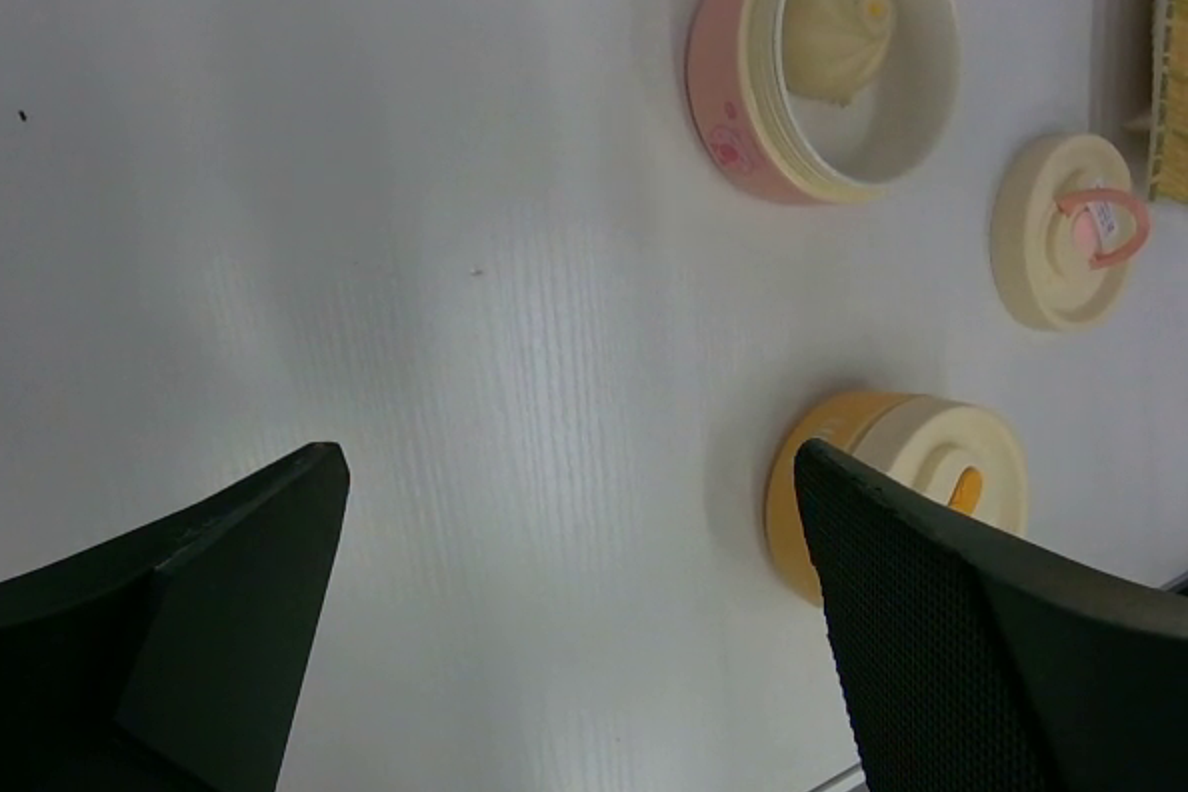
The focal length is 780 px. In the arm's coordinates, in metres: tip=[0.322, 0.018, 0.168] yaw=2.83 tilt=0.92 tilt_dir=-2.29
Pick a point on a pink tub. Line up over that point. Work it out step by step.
Pink tub: pixel (759, 71)
Where the gripper would land: (376, 395)
Offset right in the image ≈ 0.136 m
Offset up in the image ≈ 0.122 m
Image right, in the arm's axes = (cos(yaw), sin(yaw)) = (cos(2.83), sin(2.83)) = (-0.952, 0.307)
Image up, in the arm's axes = (-sin(yaw), cos(yaw)) = (-0.307, -0.952)
Move = offset right × image right + offset up × image up = 0.136 × (-0.952, 0.307) + 0.122 × (-0.307, -0.952) = (-0.167, -0.074) m
Target = tip + move = (0.322, 0.018) + (-0.167, -0.074) = (0.155, -0.056) m
Distance to move = √((-0.167)² + (-0.074)²) = 0.183 m
Already lined up (within 0.02 m)? 0.183 ≥ 0.02, so no
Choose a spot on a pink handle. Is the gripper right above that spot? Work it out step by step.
Pink handle: pixel (1121, 201)
Where the gripper would land: (376, 395)
Offset right in the image ≈ 0.421 m
Offset up in the image ≈ 0.093 m
Image right, in the arm's axes = (cos(yaw), sin(yaw)) = (cos(2.83), sin(2.83)) = (-0.952, 0.307)
Image up, in the arm's axes = (-sin(yaw), cos(yaw)) = (-0.307, -0.952)
Move = offset right × image right + offset up × image up = 0.421 × (-0.952, 0.307) + 0.093 × (-0.307, -0.952) = (-0.429, 0.041) m
Target = tip + move = (0.322, 0.018) + (-0.429, 0.041) = (-0.107, 0.059) m
Distance to move = √((-0.429)² + 0.041²) = 0.431 m
Lined up (within 0.02 m)? 0.431 ≥ 0.02, so no
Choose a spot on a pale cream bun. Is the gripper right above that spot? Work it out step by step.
Pale cream bun: pixel (845, 17)
Where the gripper would land: (376, 395)
Offset right in the image ≈ 0.178 m
Offset up in the image ≈ 0.148 m
Image right, in the arm's axes = (cos(yaw), sin(yaw)) = (cos(2.83), sin(2.83)) = (-0.952, 0.307)
Image up, in the arm's axes = (-sin(yaw), cos(yaw)) = (-0.307, -0.952)
Move = offset right × image right + offset up × image up = 0.178 × (-0.952, 0.307) + 0.148 × (-0.307, -0.952) = (-0.215, -0.086) m
Target = tip + move = (0.322, 0.018) + (-0.215, -0.086) = (0.107, -0.068) m
Distance to move = √((-0.215)² + (-0.086)²) = 0.232 m
Lined up (within 0.02 m)? 0.232 ≥ 0.02, so no
